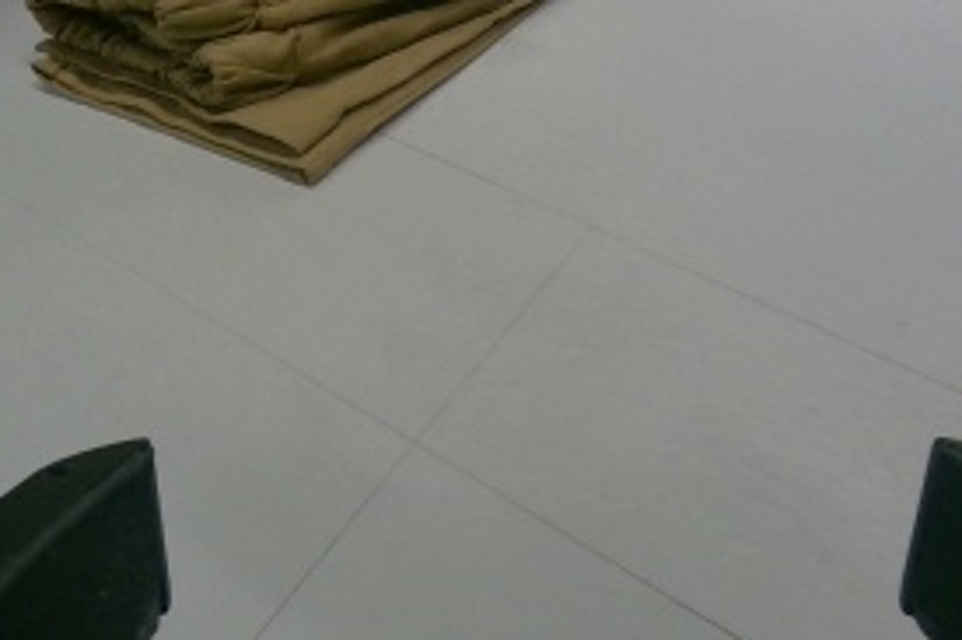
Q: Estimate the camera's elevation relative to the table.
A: About 177mm.
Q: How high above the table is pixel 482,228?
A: About 0mm.
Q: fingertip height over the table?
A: About 77mm.
